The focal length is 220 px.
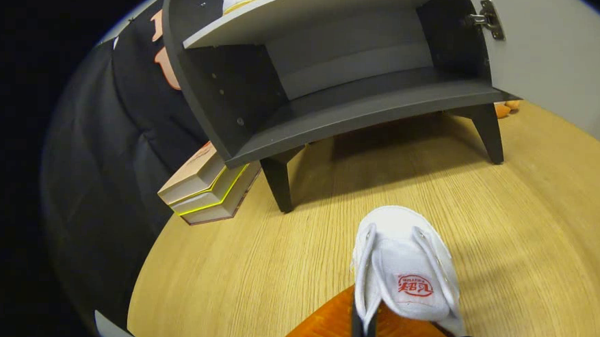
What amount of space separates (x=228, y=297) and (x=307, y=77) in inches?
17.00

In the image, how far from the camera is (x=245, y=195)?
0.416 m

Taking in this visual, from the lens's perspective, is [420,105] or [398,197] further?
[398,197]

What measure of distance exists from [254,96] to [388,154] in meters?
0.232

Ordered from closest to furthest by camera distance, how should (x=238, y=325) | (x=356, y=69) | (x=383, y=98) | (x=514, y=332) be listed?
(x=514, y=332), (x=238, y=325), (x=383, y=98), (x=356, y=69)

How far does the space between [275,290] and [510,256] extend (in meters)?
0.221

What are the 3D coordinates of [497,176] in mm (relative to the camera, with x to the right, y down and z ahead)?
(217, 3, 181)

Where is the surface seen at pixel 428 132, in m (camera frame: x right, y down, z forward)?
(0.211, -0.078, 0.330)

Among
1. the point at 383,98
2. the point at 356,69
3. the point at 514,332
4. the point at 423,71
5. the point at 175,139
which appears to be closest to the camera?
the point at 514,332

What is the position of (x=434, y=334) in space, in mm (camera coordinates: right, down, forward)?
(53, 84, 58)

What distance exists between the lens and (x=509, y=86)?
0.126 metres

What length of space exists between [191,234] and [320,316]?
0.389 metres

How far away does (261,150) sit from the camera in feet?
0.801

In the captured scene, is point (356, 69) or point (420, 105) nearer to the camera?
point (420, 105)

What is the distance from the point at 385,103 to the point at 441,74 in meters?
0.149

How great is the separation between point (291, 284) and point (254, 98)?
293 millimetres

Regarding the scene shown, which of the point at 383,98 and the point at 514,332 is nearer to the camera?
the point at 514,332

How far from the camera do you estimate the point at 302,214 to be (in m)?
0.283

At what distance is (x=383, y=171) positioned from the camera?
0.938ft

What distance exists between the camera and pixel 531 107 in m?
0.263

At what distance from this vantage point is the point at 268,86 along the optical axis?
0.378 metres

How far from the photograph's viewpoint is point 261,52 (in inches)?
14.70

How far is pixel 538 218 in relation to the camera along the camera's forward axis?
0.360ft
